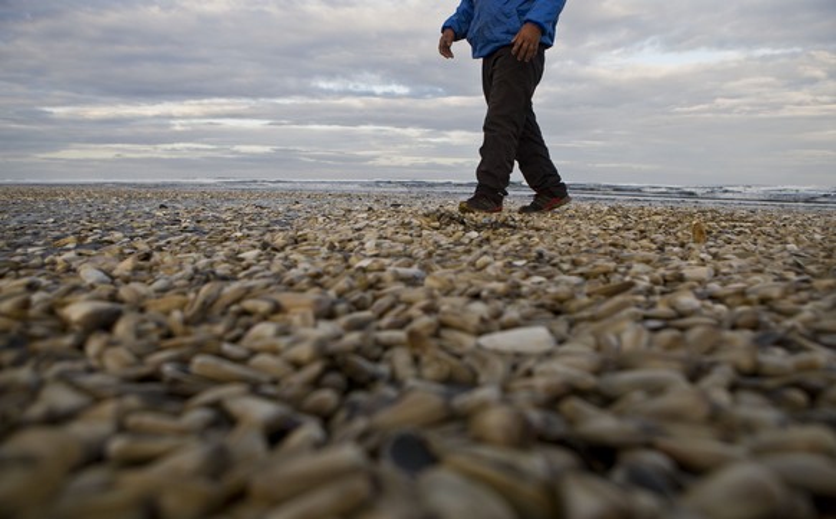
the dark trouser at pixel x=513, y=127 camera depth (meters): 3.55
